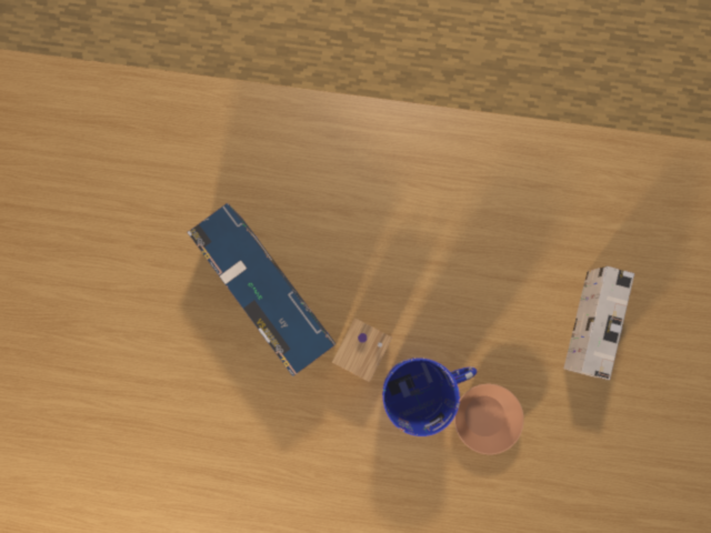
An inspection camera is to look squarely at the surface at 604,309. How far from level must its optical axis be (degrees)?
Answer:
90
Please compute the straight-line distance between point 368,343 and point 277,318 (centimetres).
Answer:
13.4
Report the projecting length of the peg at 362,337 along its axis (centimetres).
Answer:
1.4
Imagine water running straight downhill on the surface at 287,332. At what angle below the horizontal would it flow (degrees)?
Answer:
0
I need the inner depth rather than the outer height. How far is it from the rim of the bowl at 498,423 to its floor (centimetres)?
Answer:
3.1
